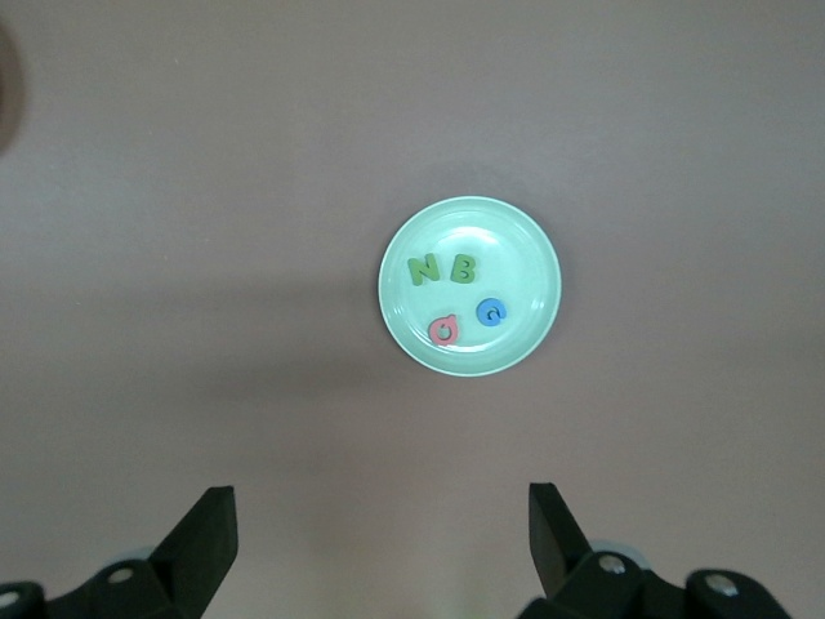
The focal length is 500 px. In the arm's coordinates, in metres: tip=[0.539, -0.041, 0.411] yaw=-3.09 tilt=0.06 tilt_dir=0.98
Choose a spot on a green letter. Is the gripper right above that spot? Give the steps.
Green letter: pixel (419, 270)
Spot straight below the gripper: (416, 304)
Gap right in the image ~ 0.004 m
Gap up in the image ~ 0.039 m
Image right, in the arm's axes = (cos(yaw), sin(yaw)) = (cos(-3.09), sin(-3.09)) = (-0.999, -0.052)
Image up, in the arm's axes = (-sin(yaw), cos(yaw)) = (0.052, -0.999)
Move = gap right * image right + gap up * image up = 0.004 * (-0.999, -0.052) + 0.039 * (0.052, -0.999) = (-0.002, -0.039) m
Goal = tip + move = (0.539, -0.041) + (-0.002, -0.039) = (0.537, -0.080) m
Length of the move = sqrt((-0.002)**2 + (-0.039)**2) = 0.039 m
Lined up (within 0.02 m)? 0.039 >= 0.02, so no
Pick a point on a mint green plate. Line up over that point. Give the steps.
Mint green plate: pixel (471, 276)
Spot straight below the gripper: (416, 304)
Gap right in the image ~ 0.062 m
Gap up in the image ~ 0.031 m
Image right, in the arm's axes = (cos(yaw), sin(yaw)) = (cos(-3.09), sin(-3.09)) = (-0.999, -0.052)
Image up, in the arm's axes = (-sin(yaw), cos(yaw)) = (0.052, -0.999)
Move = gap right * image right + gap up * image up = 0.062 * (-0.999, -0.052) + 0.031 * (0.052, -0.999) = (-0.060, -0.034) m
Goal = tip + move = (0.539, -0.041) + (-0.060, -0.034) = (0.479, -0.075) m
Length of the move = sqrt((-0.060)**2 + (-0.034)**2) = 0.069 m
Lined up before moving (within 0.02 m)? 0.069 >= 0.02, so no
